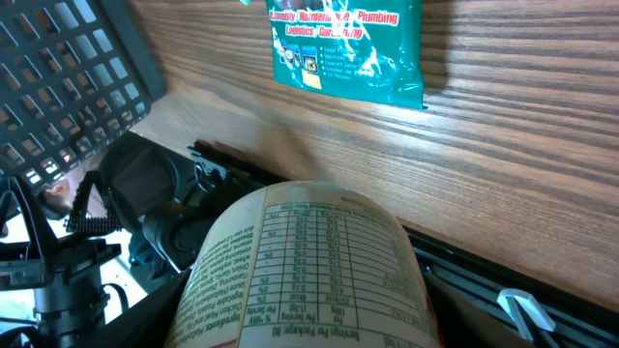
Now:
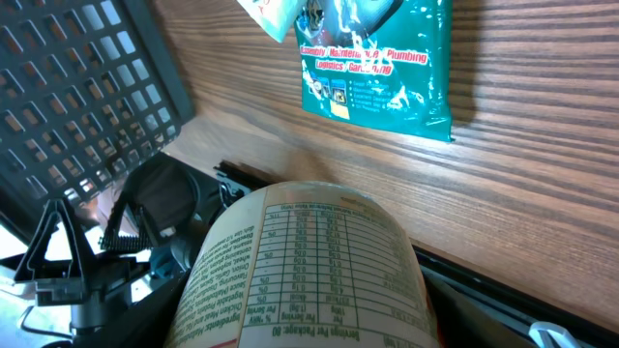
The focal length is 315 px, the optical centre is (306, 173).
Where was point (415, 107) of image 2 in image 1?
[387, 73]
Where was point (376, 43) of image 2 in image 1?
[347, 5]
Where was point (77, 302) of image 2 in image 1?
[39, 285]
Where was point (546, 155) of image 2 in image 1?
[517, 121]
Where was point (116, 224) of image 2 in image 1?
[82, 206]
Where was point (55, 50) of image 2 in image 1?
[3, 17]
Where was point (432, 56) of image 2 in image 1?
[403, 16]
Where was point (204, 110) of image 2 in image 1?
[176, 87]
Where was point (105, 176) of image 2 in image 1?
[70, 156]
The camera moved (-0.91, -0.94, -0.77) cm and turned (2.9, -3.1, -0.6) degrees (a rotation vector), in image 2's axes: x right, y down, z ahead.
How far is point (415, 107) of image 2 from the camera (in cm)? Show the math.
In image 1: (387, 73)
Lens distortion: small
Without the rotation = (387, 73) rotated by (-2.9, 3.1, 0.6) degrees = (405, 90)
Shift in y = 90 - 107 = -17 px
Pixels from centre = 90 - 173 = -83 px
Depth = (focal length * move down - pixels from centre * move ahead) / shift = (315 * (-0.94) - (-83) * (-0.77)) / (-17) = (-296.1 - 63.91) / (-17) = -360.01 / (-17) = 21.2 cm
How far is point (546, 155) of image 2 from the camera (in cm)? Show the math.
In image 1: (517, 121)
Lens distortion: small
Without the rotation = (517, 121) rotated by (-2.9, 3.1, 0.6) degrees = (541, 138)
Shift in y = 138 - 155 = -17 px
Pixels from centre = 138 - 173 = -35 px
Depth = (focal length * move down - pixels from centre * move ahead) / shift = (315 * (-0.94) - (-35) * (-0.77)) / (-17) = (-296.1 - 26.95) / (-17) = -323.05 / (-17) = 19.0 cm
